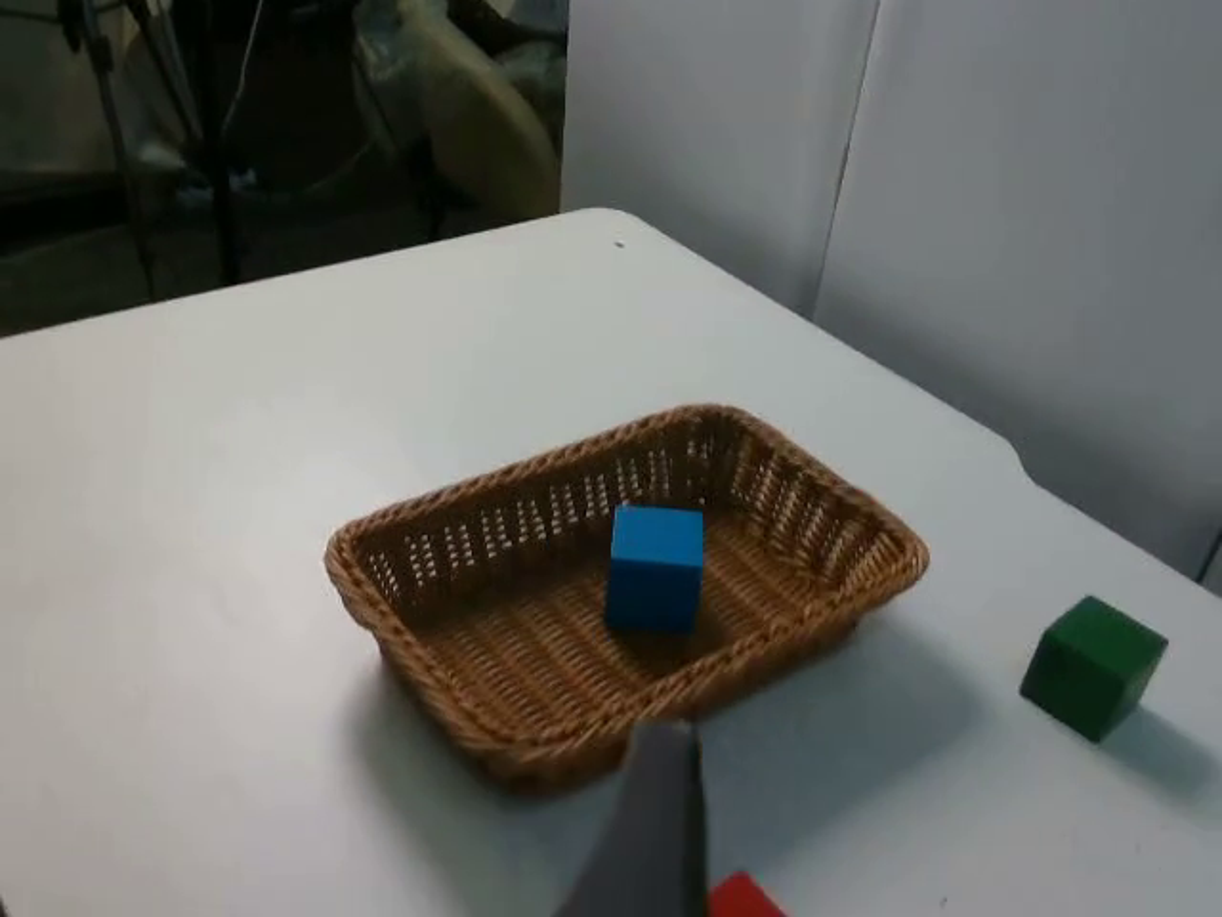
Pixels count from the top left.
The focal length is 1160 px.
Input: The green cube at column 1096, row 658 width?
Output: Roughly 6.3 cm.
